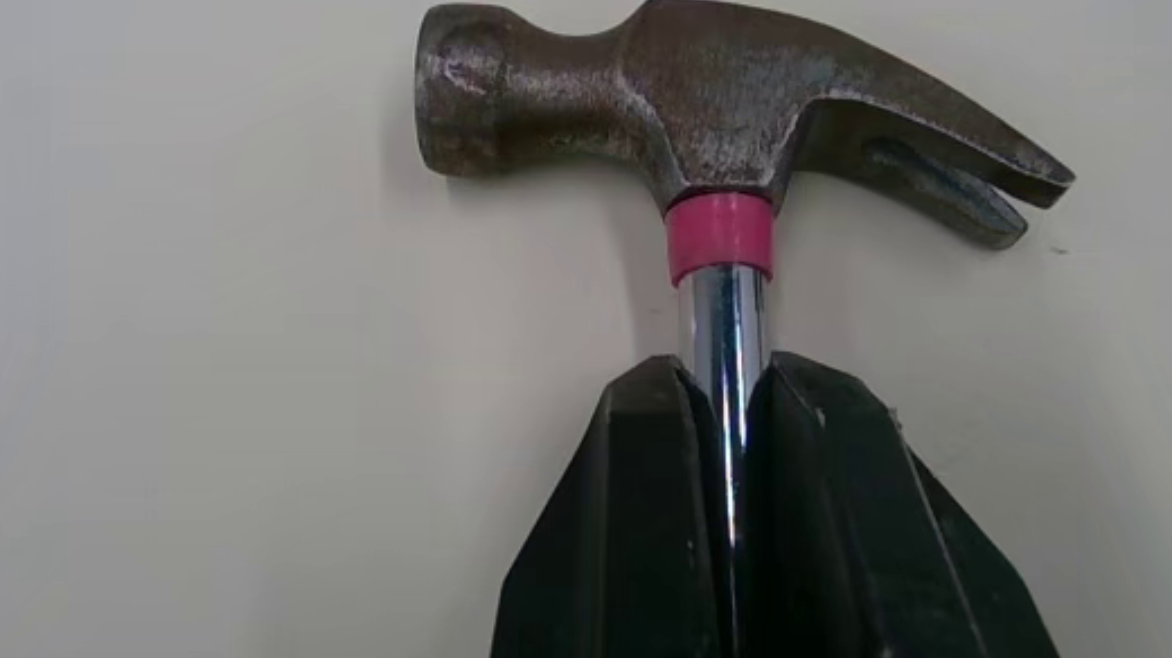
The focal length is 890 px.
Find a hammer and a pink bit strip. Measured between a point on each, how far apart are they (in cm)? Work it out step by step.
Hammer: at (713, 95), depth ≈ 9.9 cm
Pink bit strip: at (717, 228), depth ≈ 9.7 cm
Gap across the image ≈ 1.5 cm
Depth gap = 9.9 − 9.7 = 0.2 cm
Distance = √(gap across the image² + depth gap²) = √(1.5² + 0.2²) = 1.5 cm
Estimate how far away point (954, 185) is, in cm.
10.6
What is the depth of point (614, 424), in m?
0.079
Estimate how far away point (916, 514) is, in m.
0.067
